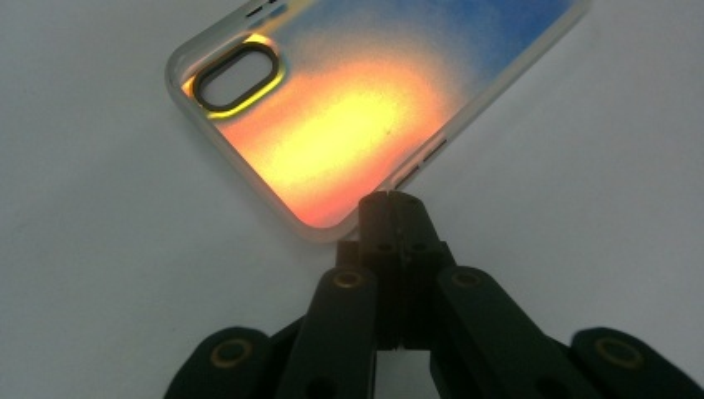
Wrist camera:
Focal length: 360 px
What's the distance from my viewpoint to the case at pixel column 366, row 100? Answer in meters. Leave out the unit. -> 0.123
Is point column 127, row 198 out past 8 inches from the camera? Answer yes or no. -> No
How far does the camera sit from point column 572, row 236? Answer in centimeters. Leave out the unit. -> 12.1
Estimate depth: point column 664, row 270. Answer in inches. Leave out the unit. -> 4.8
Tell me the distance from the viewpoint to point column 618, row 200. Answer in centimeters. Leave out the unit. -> 12.5
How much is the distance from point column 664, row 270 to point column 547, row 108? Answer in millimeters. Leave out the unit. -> 68
